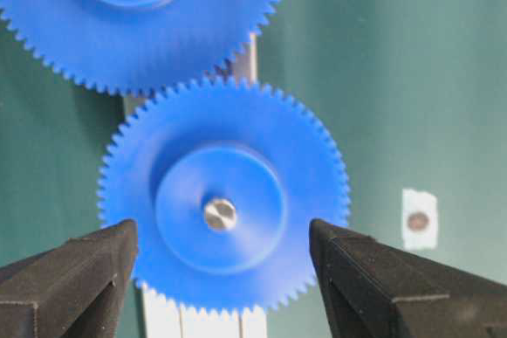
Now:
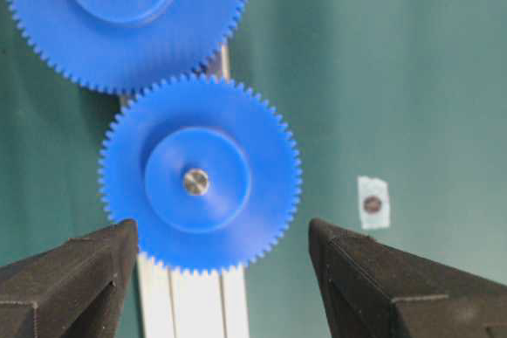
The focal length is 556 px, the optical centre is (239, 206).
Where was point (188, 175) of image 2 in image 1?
[209, 207]
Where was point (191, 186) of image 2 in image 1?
[214, 220]
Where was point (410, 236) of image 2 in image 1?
[460, 258]
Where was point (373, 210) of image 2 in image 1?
[418, 227]
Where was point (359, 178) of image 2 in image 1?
[405, 192]
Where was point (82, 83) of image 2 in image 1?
[77, 81]
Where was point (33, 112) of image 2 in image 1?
[18, 106]
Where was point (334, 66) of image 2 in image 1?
[382, 59]
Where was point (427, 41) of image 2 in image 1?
[495, 30]
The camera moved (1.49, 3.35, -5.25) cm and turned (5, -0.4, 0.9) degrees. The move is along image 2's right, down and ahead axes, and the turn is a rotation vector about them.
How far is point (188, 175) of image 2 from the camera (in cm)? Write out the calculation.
Match in image 1: (209, 207)
Lens distortion: small
Without the rotation = (209, 207) rotated by (-5, 0.4, -0.9) degrees = (213, 256)
Disparity in y = 256 - 175 = 81 px
Pixels from centre = 256 - 206 = 50 px
Depth = (focal length · move down - pixels from centre · move ahead) / disparity = (556 · 3.35 - 50 · (-5.25)) / 81 = (1862.6 - (-262.5)) / 81 = 2125.1 / 81 = 26.2 cm
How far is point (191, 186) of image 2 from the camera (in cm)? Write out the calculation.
Match in image 1: (214, 220)
Lens distortion: small
Without the rotation = (214, 220) rotated by (-5, 0.4, -0.9) degrees = (218, 269)
Disparity in y = 269 - 186 = 83 px
Pixels from centre = 269 - 206 = 63 px
Depth = (focal length · move down - pixels from centre · move ahead) / disparity = (556 · 3.35 - 63 · (-5.25)) / 83 = (1862.6 - (-330.75)) / 83 = 2193.35 / 83 = 26.4 cm
